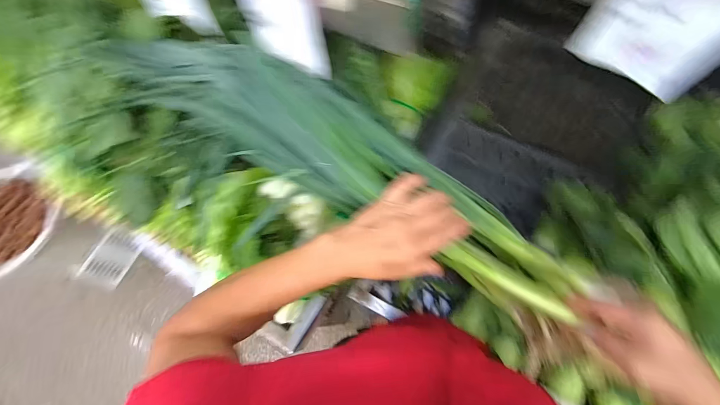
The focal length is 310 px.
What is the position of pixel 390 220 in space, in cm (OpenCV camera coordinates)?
(3.1, 1.9, 31.1)

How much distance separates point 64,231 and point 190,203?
3.371 ft

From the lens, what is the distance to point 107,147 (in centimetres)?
46.1

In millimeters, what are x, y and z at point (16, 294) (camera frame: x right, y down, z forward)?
(-1266, 337, 1127)

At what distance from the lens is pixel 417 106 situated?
705 mm

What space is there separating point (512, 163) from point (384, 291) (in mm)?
376

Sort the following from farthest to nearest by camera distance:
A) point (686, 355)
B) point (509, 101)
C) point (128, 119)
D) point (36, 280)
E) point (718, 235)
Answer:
point (36, 280) > point (509, 101) > point (128, 119) > point (718, 235) > point (686, 355)

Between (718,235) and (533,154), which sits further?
(533,154)

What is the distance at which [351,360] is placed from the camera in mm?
285

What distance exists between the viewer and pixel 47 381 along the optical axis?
1.236 metres

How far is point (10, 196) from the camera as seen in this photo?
110.8cm

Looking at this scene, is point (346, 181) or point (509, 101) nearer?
point (346, 181)

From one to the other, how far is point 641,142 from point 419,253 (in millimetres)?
612

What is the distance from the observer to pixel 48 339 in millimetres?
1227

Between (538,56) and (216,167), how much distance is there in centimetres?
75.4

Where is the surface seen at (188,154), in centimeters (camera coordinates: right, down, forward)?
(-29.1, -8.1, 51.9)

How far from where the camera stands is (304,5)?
1.111 feet

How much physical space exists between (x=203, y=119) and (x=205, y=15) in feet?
0.462

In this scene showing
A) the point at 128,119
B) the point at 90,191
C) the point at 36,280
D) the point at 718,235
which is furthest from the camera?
the point at 36,280

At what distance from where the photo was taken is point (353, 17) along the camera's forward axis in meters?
0.326

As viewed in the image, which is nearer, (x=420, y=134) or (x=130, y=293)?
(x=420, y=134)

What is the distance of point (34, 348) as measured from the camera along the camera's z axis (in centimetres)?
120.8

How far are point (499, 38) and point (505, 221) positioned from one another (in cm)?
55.7
